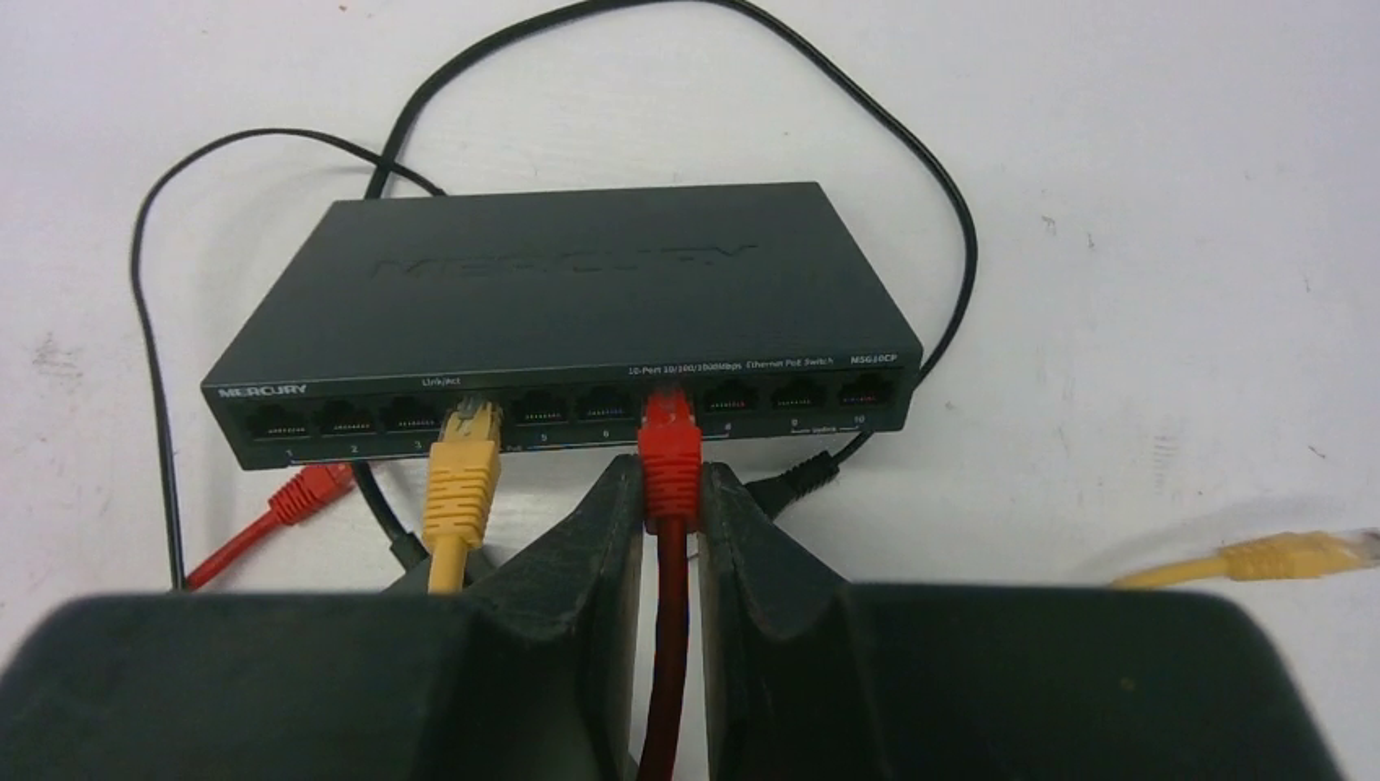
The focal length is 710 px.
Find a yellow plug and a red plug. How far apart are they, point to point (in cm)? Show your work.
Yellow plug: pixel (462, 475), depth ≈ 14.1 cm
Red plug: pixel (323, 480), depth ≈ 22.5 cm
Difference across the image ≈ 7.3 cm
Depth difference = 22.5 - 14.1 = 8.4 cm
Distance = √(difference across the image² + depth difference²) = √(7.3² + 8.4²) = 11.1 cm
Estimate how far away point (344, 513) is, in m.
0.231
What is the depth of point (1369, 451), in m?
0.242
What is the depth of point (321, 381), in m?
0.146
